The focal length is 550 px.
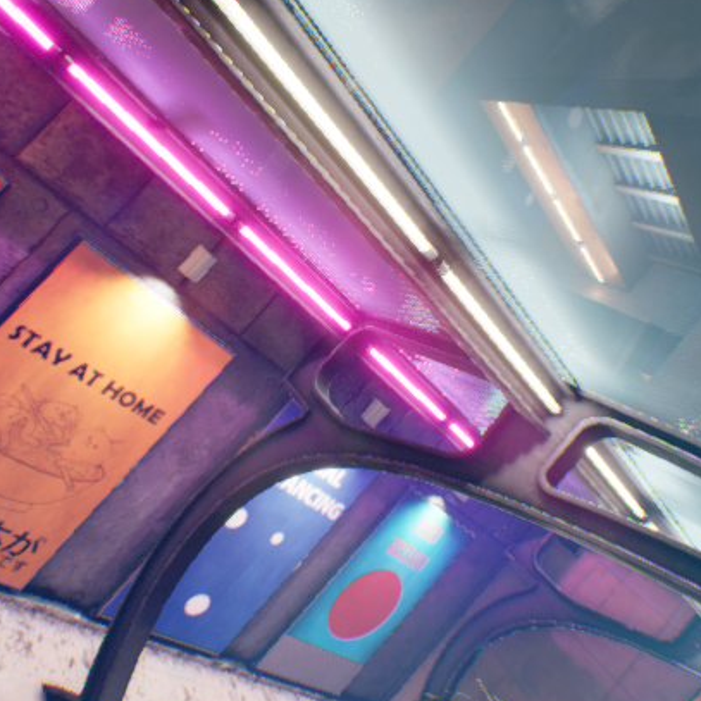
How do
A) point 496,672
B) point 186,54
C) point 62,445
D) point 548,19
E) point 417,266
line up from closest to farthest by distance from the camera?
point 417,266 < point 186,54 < point 62,445 < point 548,19 < point 496,672

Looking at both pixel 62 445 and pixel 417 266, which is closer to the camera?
pixel 417 266

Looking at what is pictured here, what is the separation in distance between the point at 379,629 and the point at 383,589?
110cm

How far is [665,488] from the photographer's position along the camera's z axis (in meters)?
12.8

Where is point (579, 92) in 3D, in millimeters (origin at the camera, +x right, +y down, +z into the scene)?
(4822, -5497, 11278)

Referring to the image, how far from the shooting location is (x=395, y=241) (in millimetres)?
3663

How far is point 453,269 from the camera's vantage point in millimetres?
4012

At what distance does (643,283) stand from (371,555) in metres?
14.4

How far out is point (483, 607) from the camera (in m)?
12.1

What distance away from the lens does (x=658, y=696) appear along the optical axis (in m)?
11.2

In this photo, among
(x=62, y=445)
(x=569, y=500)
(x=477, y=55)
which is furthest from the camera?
(x=477, y=55)

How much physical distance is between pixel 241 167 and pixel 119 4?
7.46ft

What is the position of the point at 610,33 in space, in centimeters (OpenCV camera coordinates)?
(423, -519, 860)

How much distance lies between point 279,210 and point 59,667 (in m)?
6.81

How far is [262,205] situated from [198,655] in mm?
7862

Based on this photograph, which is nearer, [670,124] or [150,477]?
[150,477]

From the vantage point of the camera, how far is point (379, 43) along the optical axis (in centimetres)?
1400

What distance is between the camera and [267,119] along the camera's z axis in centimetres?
286

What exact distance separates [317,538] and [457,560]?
414cm

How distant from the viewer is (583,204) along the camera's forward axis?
17.0m

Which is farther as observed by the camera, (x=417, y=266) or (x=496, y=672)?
(x=496, y=672)

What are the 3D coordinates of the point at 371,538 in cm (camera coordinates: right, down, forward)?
(35, 346, 1104)

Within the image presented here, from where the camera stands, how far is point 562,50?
380 inches
